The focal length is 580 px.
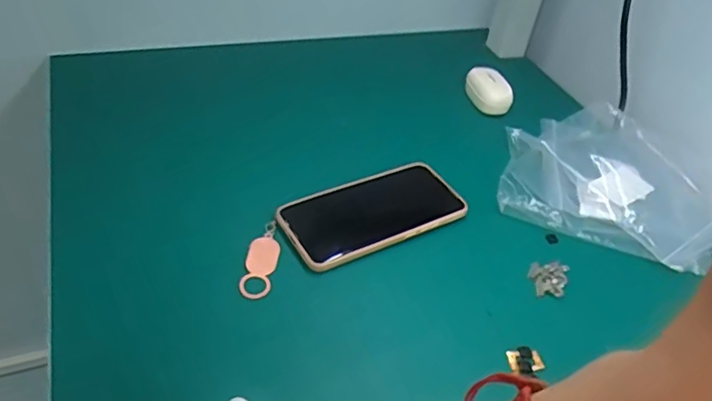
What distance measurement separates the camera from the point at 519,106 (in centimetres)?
68.5

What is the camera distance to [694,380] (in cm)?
12.6

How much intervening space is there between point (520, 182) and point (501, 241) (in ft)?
0.207

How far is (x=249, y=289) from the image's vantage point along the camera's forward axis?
0.440 m

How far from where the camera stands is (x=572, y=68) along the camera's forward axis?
865 mm

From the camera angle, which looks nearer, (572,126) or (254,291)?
(254,291)

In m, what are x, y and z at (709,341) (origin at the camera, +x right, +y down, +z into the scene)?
(0.078, 0.031, 0.127)

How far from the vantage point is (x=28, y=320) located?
0.942 metres

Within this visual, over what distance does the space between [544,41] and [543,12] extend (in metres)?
0.046

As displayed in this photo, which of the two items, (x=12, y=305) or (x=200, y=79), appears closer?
(x=200, y=79)

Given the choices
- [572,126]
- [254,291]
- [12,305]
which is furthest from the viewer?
[12,305]

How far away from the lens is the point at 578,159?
58.7cm

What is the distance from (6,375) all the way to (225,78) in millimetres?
696

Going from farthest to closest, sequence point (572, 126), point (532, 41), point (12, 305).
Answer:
point (12, 305) > point (532, 41) > point (572, 126)

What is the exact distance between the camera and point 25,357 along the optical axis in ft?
3.061

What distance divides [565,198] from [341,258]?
234 millimetres

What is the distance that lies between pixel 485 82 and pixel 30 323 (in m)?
0.806

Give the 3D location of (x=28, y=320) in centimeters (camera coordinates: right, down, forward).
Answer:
(-53.2, 19.4, 94.2)

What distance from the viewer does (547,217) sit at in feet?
1.775

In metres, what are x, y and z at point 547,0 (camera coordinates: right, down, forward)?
(0.260, -0.272, 0.787)

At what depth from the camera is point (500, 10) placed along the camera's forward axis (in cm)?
76.9

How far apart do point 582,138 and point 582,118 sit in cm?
2.5

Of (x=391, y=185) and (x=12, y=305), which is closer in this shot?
(x=391, y=185)
